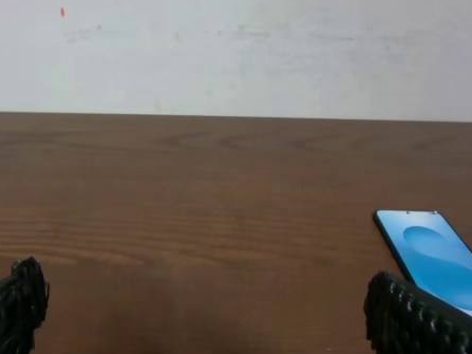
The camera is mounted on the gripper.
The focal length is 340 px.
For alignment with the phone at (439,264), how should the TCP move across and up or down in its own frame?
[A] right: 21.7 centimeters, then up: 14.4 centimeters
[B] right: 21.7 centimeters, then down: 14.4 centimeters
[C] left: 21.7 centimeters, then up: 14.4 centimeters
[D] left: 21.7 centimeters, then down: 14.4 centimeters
[B]
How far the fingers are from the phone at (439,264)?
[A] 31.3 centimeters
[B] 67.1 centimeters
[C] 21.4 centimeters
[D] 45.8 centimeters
[A]
